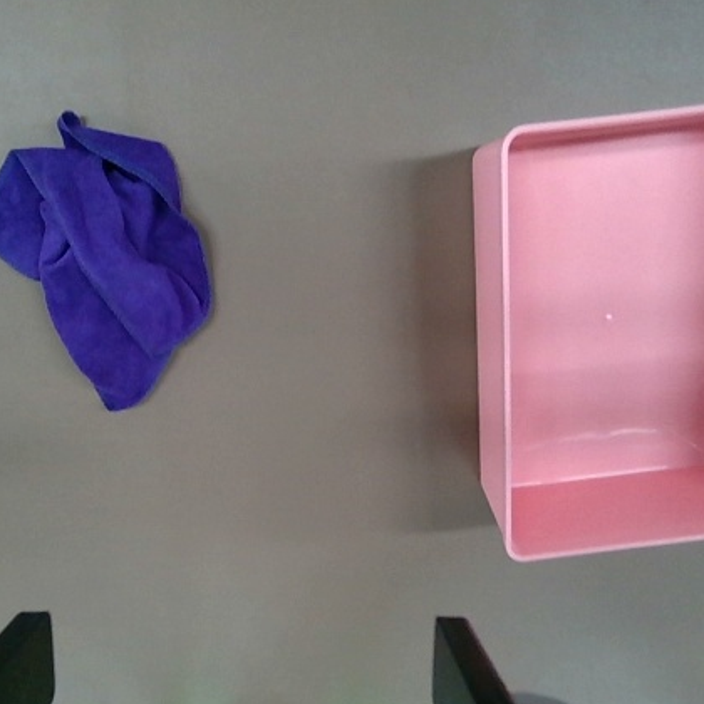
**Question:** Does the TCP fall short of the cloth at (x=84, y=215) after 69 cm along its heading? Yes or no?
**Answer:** No.

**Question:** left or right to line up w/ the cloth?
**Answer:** left

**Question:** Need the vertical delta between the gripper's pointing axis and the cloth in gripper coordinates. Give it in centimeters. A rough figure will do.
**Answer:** up by 16

